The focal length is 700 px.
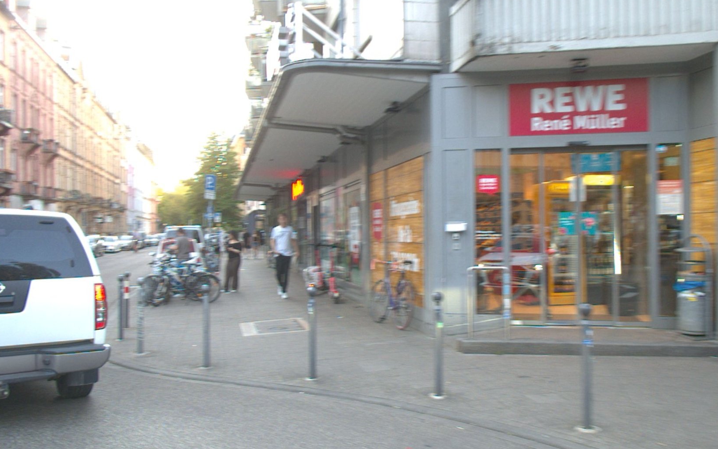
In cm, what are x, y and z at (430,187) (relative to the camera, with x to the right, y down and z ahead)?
(102, -50, 997)

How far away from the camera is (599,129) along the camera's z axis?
922 centimetres

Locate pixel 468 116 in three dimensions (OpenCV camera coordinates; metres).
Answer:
(1.50, -1.41, 9.59)

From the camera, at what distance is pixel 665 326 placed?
8.75m

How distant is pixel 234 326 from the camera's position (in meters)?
11.7

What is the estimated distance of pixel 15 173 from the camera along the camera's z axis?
44.2 m

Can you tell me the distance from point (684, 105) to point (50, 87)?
5967 cm

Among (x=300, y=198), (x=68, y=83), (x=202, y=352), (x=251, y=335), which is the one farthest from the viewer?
(x=68, y=83)

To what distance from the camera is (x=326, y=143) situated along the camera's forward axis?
1684cm

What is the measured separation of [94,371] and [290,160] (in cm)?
1540

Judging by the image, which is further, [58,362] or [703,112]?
[703,112]

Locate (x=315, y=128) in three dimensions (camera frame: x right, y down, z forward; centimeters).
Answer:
(-84, -177, 1369)

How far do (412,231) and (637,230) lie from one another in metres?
3.39

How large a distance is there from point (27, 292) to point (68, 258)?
0.46 metres

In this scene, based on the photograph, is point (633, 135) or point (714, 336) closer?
point (714, 336)

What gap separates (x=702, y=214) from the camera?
8743 mm

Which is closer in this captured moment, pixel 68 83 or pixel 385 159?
pixel 385 159

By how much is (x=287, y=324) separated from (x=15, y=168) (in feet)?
146

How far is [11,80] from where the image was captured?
47865 millimetres

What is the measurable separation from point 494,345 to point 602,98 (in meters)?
3.44

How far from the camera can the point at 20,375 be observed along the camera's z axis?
5.65 m

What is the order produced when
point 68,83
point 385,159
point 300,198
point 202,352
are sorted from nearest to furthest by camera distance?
point 202,352 → point 385,159 → point 300,198 → point 68,83

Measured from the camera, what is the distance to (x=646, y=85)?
29.8 ft
